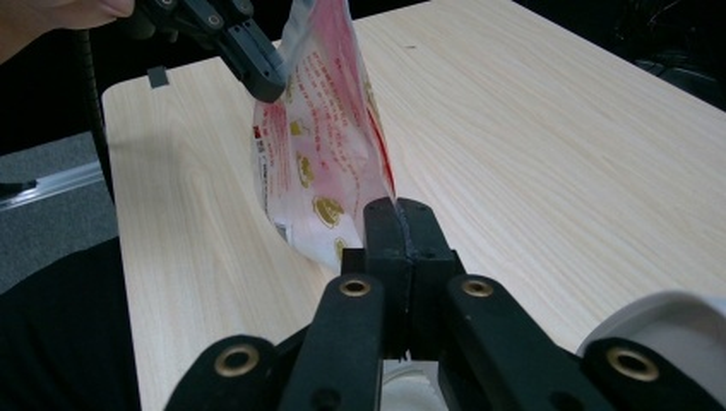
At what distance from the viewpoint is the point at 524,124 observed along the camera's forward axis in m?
0.391

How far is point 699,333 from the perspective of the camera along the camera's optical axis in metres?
0.095

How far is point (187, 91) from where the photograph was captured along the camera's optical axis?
1.450 feet

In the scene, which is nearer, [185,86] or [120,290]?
[120,290]

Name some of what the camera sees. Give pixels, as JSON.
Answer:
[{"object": "pouch", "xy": [326, 146]}, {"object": "jar", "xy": [660, 343]}]

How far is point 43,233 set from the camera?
1048mm

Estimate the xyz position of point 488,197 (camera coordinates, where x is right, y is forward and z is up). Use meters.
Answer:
(0.112, 0.329, 0.006)

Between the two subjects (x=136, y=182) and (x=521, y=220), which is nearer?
(x=521, y=220)

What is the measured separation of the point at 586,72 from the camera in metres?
0.449

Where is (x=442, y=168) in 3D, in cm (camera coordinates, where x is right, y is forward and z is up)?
(7.6, 35.2, 3.4)

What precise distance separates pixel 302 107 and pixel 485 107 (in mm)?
290

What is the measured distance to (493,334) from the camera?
0.200ft

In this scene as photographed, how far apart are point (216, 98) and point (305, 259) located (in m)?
0.250

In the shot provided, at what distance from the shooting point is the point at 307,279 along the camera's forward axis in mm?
283

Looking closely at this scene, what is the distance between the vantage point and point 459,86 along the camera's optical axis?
436mm

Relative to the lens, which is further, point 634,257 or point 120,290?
point 120,290

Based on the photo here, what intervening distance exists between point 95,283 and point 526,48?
56.6cm

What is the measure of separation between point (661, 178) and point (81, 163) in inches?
57.87
